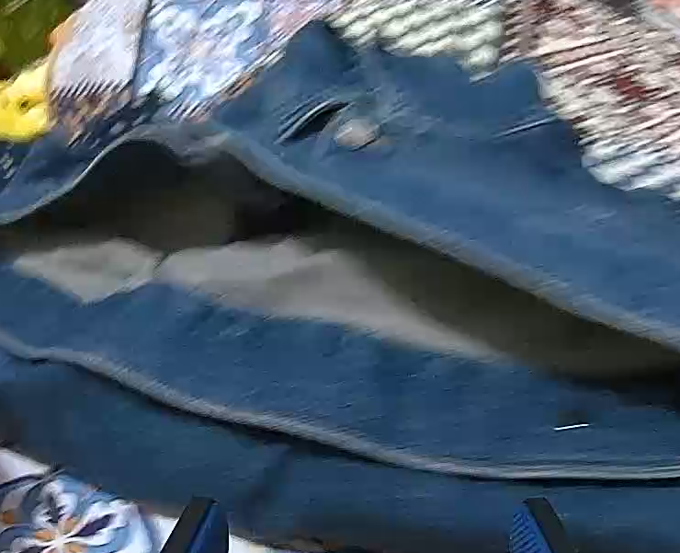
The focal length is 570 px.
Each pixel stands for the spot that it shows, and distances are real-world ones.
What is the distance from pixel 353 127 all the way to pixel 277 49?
301 mm

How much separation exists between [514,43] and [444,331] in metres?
0.320

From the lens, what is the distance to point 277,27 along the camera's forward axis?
54.3cm

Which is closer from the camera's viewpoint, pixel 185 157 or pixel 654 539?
pixel 654 539

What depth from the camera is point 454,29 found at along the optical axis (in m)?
0.411

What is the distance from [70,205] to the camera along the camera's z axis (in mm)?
241

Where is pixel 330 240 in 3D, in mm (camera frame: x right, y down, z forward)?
(-4, -13, 206)

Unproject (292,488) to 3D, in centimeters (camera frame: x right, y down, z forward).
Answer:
(-1.5, 6.4, 16.4)

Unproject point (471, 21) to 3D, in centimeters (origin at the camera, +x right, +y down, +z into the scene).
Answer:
(10.1, -20.7, 41.5)

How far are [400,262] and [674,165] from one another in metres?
0.256

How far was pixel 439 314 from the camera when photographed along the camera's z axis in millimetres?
187

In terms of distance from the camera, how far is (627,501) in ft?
0.441

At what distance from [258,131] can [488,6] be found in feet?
0.792

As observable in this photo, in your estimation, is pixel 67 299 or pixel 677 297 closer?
pixel 677 297

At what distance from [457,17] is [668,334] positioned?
1.206 feet

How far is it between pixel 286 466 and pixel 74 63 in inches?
21.88

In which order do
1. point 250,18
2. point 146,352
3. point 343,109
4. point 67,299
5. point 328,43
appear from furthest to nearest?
point 250,18
point 328,43
point 343,109
point 67,299
point 146,352

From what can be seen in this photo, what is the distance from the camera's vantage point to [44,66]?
0.571m

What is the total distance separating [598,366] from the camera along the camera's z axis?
0.166 meters

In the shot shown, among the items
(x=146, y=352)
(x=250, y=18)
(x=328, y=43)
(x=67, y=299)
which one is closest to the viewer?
(x=146, y=352)

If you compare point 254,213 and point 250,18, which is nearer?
point 254,213

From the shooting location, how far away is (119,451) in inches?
7.41

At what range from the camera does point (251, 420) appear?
0.540 feet
